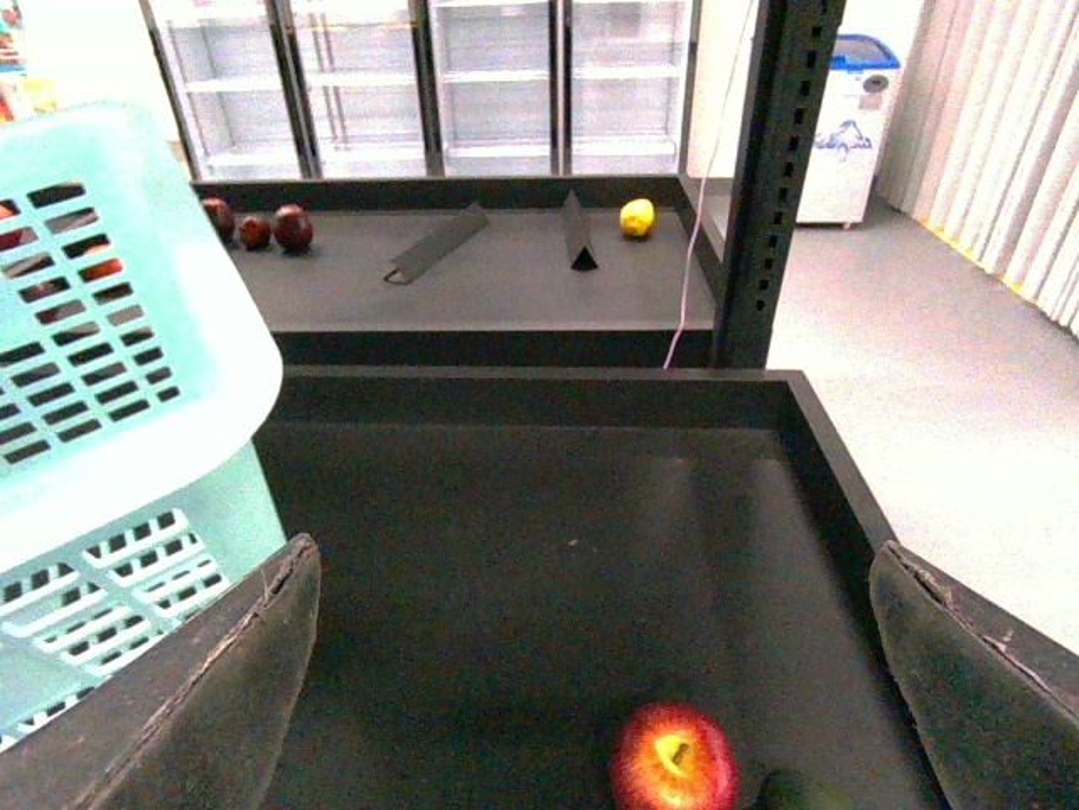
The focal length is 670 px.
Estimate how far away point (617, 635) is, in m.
0.568
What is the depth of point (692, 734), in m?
0.428
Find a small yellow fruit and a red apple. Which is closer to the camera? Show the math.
Small yellow fruit: pixel (638, 215), depth ≈ 133.1 cm
Red apple: pixel (671, 760), depth ≈ 41.5 cm
Comparison: 41.5 < 133.1
Answer: red apple
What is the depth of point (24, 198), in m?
0.328
